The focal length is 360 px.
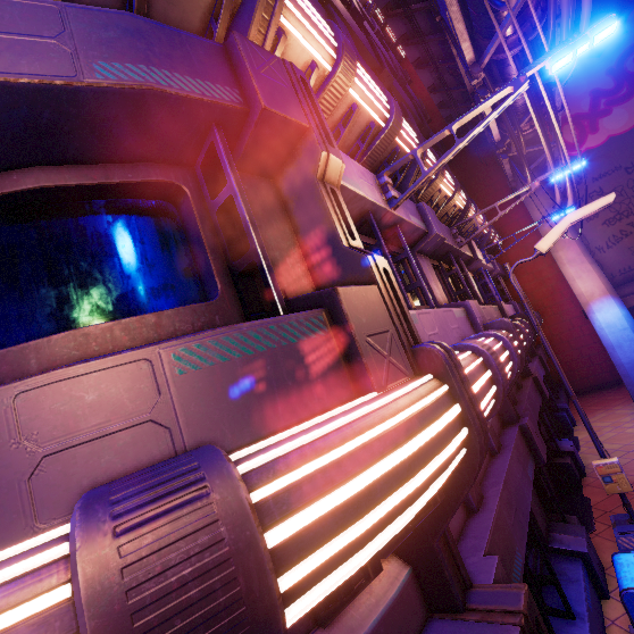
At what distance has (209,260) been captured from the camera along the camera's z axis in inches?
109

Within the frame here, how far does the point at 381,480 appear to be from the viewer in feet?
5.84

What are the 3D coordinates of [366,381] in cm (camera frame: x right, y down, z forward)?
(32, 41, 234)

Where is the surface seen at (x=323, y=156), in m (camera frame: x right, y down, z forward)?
(0.05, -1.38, 3.09)

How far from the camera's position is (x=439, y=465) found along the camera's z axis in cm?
211

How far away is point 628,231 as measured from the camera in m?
16.0

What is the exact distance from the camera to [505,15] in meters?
7.82

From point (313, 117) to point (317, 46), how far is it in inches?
80.3

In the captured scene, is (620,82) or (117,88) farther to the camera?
(620,82)

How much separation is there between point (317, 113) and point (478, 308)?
18.6ft

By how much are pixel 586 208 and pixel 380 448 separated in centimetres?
644

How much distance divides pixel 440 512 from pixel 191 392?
2.07 metres

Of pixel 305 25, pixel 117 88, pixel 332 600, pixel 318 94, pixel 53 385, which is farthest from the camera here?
pixel 318 94

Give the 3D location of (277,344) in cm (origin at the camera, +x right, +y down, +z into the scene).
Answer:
(-24, 17, 217)

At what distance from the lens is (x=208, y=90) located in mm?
2639

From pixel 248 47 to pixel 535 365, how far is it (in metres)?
13.7

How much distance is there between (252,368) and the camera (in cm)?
203

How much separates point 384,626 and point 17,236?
11.8 feet

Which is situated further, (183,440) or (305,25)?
(305,25)

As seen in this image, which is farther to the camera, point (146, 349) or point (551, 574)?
point (551, 574)

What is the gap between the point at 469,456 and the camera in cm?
258

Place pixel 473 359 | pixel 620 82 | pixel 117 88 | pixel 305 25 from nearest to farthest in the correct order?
pixel 117 88
pixel 473 359
pixel 305 25
pixel 620 82

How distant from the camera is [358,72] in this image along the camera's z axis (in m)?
5.28
